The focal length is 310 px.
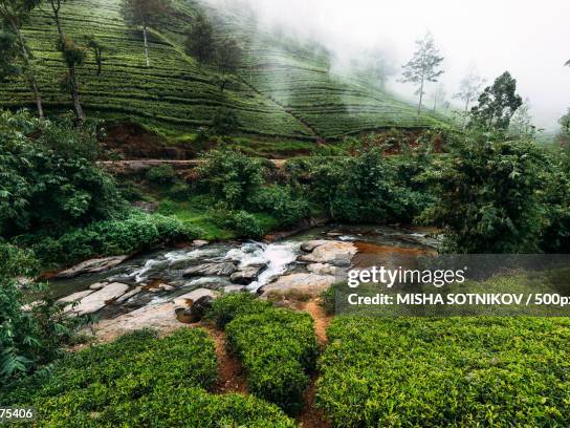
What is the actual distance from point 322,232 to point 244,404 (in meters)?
18.0

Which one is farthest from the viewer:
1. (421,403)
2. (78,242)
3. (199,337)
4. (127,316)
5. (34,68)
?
(34,68)

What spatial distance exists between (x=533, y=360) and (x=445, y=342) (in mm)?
1377

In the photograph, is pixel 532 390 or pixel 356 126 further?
pixel 356 126

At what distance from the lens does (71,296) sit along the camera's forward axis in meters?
11.4

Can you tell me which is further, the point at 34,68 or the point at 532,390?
the point at 34,68

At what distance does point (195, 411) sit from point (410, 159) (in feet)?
97.4

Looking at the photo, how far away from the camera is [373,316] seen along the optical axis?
7737mm

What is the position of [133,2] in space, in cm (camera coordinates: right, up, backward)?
(-2490, 3468, -4952)

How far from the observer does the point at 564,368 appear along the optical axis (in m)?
5.16

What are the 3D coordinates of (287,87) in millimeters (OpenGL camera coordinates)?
(542, 28673, -69349)

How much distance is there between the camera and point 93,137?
18.1 metres

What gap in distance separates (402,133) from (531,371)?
185 feet

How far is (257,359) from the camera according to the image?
5992mm

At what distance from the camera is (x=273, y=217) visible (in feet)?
74.4

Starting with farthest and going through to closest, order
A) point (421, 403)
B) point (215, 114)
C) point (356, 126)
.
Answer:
point (356, 126) > point (215, 114) > point (421, 403)

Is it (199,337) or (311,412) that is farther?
(199,337)

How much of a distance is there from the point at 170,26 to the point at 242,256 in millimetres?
78583

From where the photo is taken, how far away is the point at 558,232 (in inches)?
472

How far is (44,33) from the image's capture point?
49100 mm

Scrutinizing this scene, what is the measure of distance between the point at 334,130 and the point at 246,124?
16512 millimetres

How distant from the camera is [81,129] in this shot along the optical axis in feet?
61.8

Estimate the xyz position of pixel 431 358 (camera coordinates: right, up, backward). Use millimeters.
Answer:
(2717, -2683, -5753)
